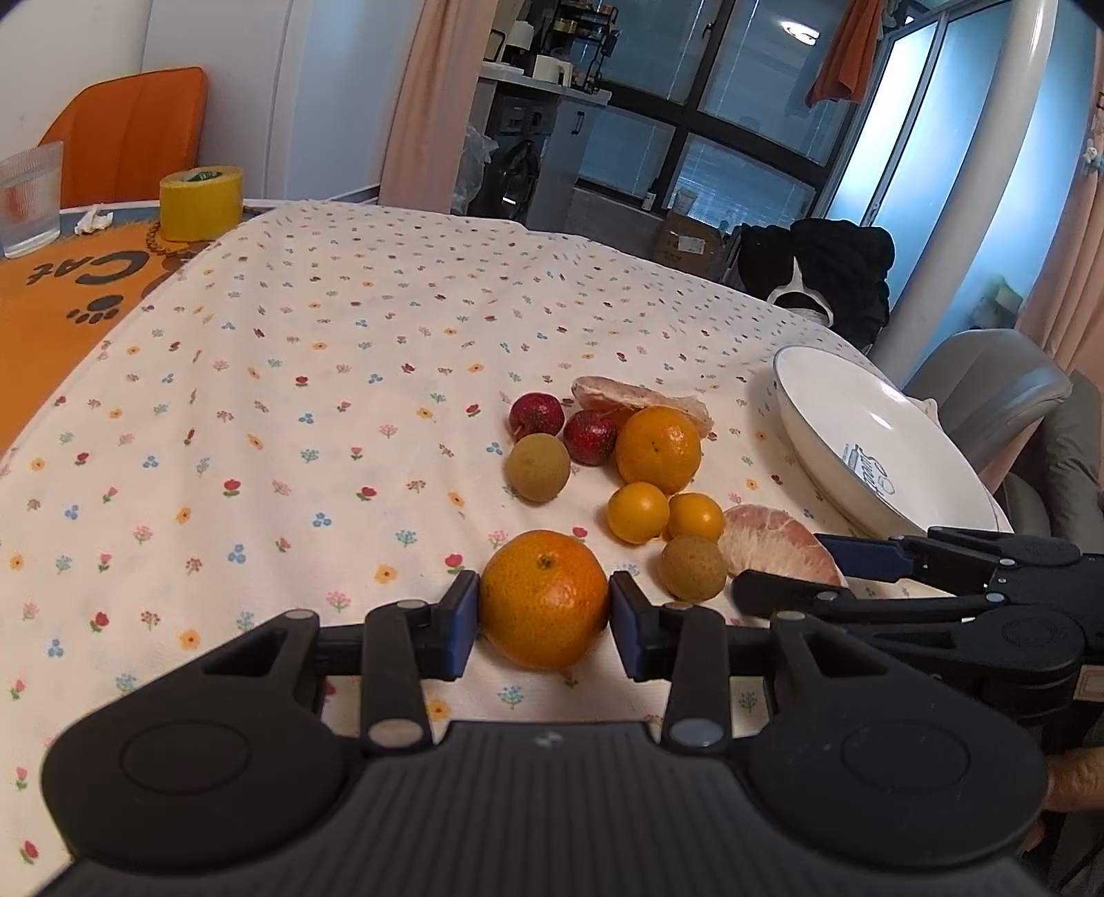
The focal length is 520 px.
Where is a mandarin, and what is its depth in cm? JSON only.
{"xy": [544, 599], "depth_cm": 13.4}
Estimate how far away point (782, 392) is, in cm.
27.8
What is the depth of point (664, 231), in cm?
230.5
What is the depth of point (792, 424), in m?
0.271
